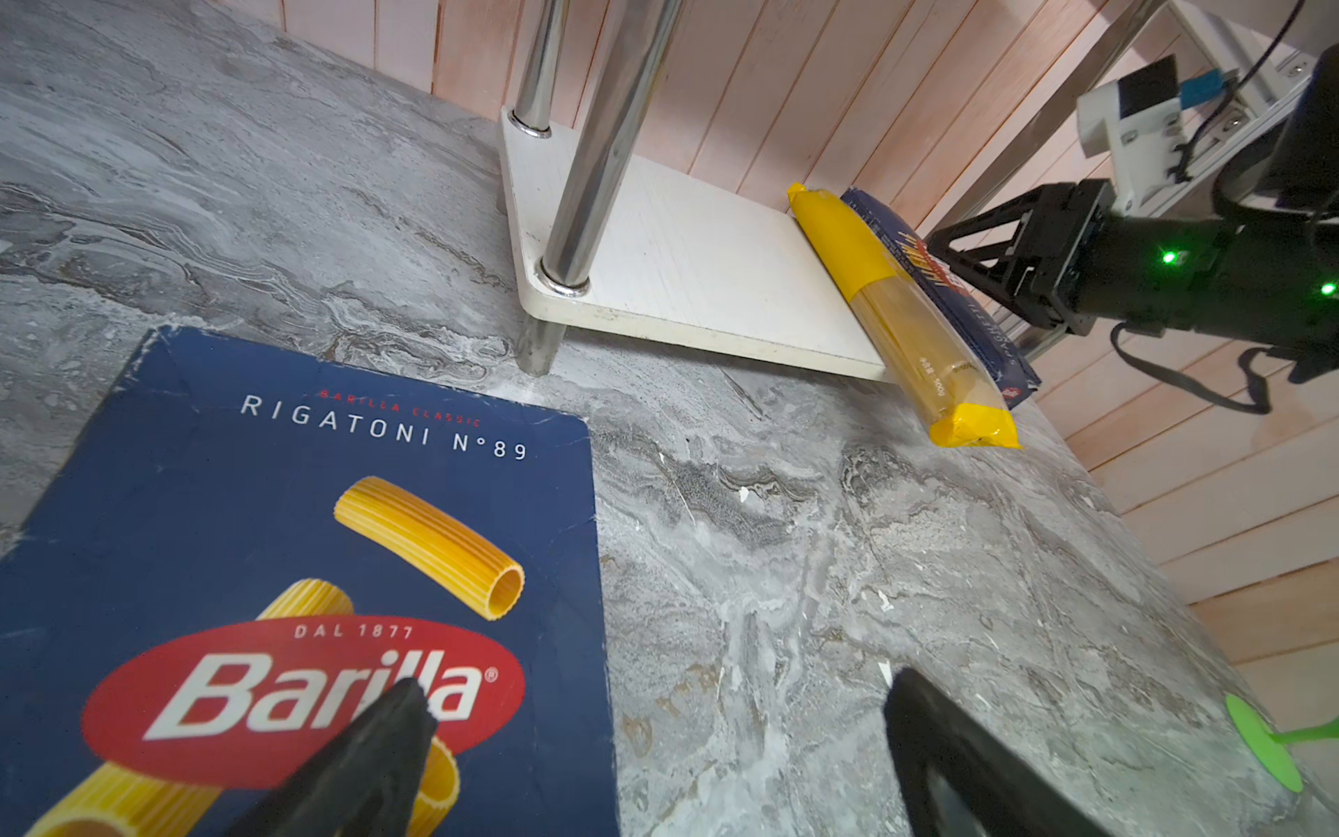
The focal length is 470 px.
Is the yellow bag located at column 927, row 356 narrower than 9.8 centimetres or not? Yes or no?
yes
which way should the yellow bag located at column 927, row 356 move sideways to be horizontally centered in the image? one word please.
left
Could you work out how the spaghetti box located at column 983, row 335 must move to reach the yellow bag located at column 927, row 356, in terms of the camera's left/right, up/down and forward/back? Report lengths in centimetres.
left: 8.1, down: 2.5, back: 5.4
